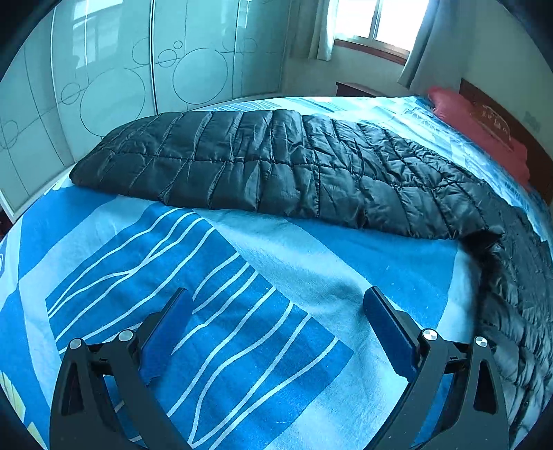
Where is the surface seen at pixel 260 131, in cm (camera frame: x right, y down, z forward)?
(-1.9, -10.3, 20.0)

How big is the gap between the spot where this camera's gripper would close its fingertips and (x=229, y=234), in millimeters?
46

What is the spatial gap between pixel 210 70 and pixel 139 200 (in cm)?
179.7

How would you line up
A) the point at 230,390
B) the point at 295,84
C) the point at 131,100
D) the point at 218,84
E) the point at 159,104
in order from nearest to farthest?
the point at 230,390, the point at 131,100, the point at 159,104, the point at 218,84, the point at 295,84

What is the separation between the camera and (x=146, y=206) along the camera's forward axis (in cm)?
13.9

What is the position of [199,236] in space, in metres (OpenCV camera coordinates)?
(-0.050, 0.003, 0.128)

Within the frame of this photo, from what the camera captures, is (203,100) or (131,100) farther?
(203,100)

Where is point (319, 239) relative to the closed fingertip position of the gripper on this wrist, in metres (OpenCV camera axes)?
(0.027, -0.030, 0.006)

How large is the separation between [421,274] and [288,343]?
0.106 meters

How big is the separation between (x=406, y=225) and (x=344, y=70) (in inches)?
77.63

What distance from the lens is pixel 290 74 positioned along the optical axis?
1.782 metres

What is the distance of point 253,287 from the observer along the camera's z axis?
0.111 metres

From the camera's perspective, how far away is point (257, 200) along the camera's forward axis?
0.483ft

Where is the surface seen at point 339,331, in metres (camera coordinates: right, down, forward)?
(0.031, 0.052, 0.099)

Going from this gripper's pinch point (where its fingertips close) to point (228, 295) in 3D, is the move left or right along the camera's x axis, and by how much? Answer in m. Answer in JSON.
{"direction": "left", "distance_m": 0.027}

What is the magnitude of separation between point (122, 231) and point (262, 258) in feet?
0.347

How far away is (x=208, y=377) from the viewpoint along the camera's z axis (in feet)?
0.257

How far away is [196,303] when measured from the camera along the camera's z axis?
10.5cm

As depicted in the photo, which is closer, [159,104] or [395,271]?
[395,271]

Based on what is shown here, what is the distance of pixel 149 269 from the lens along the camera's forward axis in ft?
0.362

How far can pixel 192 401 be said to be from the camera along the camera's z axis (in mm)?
68

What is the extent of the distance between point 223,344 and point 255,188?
4.19 inches

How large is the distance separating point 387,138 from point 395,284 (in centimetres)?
20.4

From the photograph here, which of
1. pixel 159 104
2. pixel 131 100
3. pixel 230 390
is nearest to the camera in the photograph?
pixel 230 390

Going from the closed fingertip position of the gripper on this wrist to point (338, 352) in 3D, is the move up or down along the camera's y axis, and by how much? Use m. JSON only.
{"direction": "down", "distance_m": 0.026}

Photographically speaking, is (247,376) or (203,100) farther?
(203,100)

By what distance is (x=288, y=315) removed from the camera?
0.335ft
